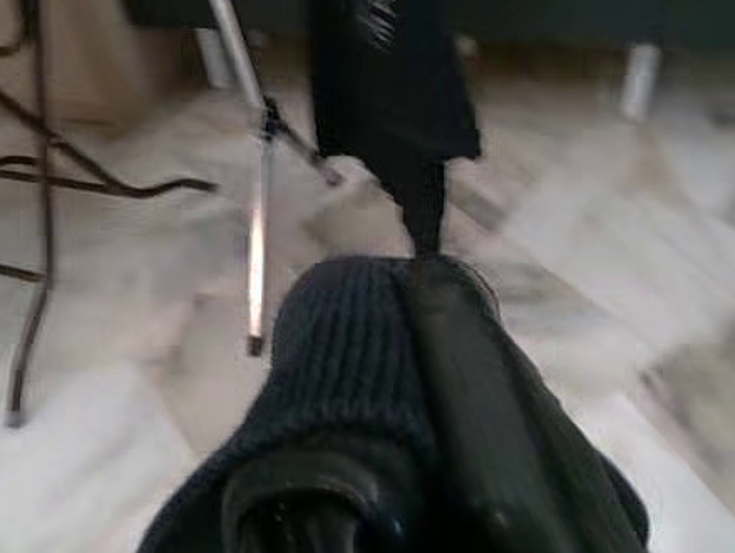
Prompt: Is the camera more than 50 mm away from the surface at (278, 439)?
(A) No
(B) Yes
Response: B

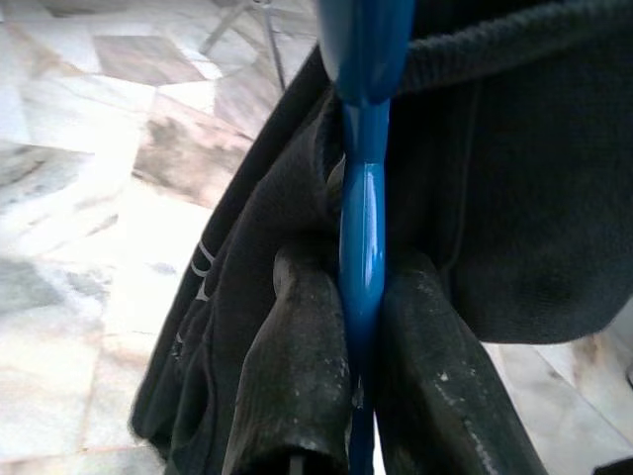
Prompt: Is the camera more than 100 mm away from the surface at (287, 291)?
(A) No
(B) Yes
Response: A

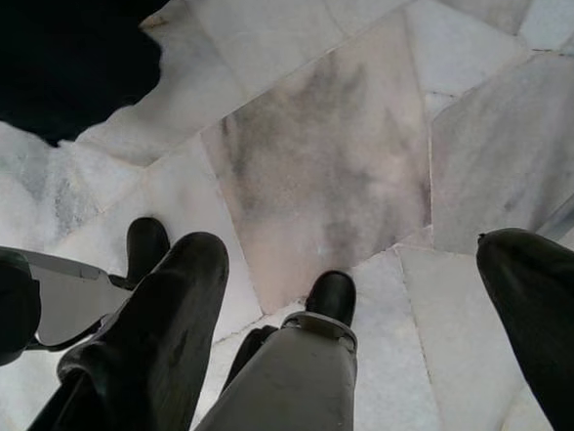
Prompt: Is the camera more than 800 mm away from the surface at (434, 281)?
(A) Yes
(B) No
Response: B

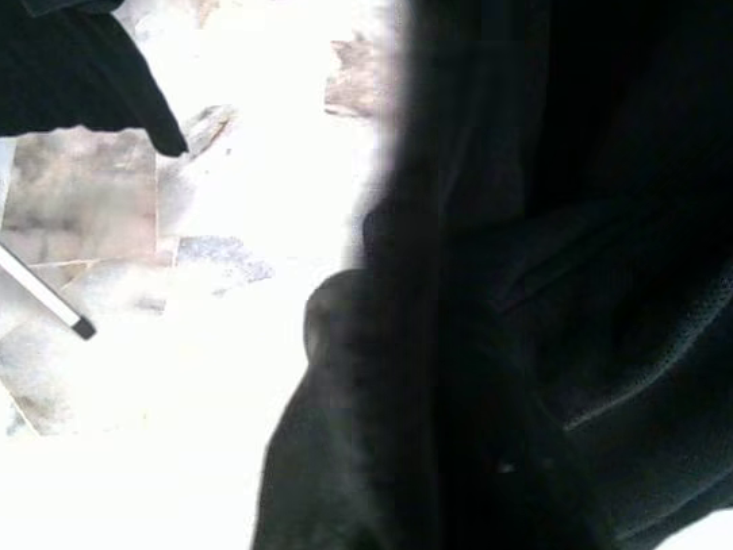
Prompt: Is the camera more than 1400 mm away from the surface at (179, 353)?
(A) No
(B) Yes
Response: A

